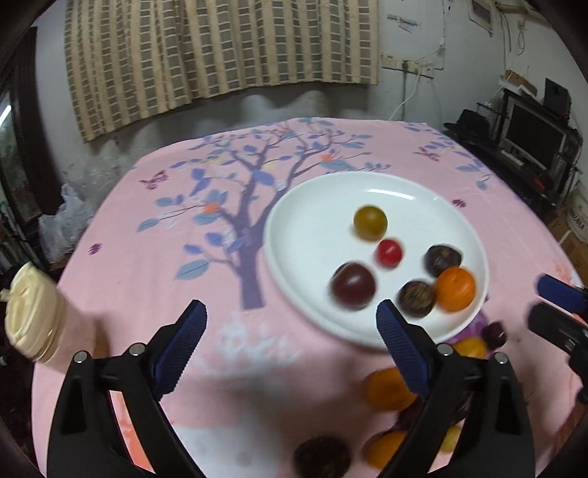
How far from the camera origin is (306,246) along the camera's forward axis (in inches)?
9.85

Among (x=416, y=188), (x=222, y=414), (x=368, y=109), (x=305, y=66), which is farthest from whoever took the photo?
(x=368, y=109)

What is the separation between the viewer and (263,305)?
0.679ft

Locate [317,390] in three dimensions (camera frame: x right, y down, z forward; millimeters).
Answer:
(21, 117, 150)

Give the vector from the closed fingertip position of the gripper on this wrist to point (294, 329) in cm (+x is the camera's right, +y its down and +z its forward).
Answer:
(0.4, 4.2, 5.8)

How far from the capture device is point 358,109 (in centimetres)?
93.9

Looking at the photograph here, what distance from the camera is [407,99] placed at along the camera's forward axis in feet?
2.93

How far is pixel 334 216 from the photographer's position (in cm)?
28.4

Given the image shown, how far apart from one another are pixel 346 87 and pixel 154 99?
844mm

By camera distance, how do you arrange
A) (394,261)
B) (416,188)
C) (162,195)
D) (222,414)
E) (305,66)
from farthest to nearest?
(305,66)
(162,195)
(416,188)
(394,261)
(222,414)

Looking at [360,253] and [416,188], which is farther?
[416,188]

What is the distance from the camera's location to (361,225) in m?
0.24

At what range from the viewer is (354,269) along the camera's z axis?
177 millimetres

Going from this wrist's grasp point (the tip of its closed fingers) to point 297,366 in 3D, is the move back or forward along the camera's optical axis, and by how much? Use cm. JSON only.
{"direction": "forward", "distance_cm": 3.5}

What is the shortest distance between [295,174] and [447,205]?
0.25 m

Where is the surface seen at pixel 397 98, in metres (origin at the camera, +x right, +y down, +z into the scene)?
(0.546, -0.739, 0.897)

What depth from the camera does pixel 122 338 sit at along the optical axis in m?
0.18

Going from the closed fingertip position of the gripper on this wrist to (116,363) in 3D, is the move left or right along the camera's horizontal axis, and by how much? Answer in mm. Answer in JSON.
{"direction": "left", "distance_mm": 62}

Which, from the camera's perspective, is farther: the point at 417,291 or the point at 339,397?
the point at 417,291

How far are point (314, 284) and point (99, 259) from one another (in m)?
0.32

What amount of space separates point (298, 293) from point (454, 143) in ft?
2.02

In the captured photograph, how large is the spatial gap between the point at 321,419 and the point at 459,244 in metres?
0.25

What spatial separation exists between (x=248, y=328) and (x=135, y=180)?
44.1 centimetres

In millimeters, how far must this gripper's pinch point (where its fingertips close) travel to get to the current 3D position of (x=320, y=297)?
78

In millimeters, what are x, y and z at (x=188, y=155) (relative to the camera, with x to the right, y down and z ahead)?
(-239, -202, 462)

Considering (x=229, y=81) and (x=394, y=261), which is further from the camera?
(x=229, y=81)

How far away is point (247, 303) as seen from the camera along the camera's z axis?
0.689ft
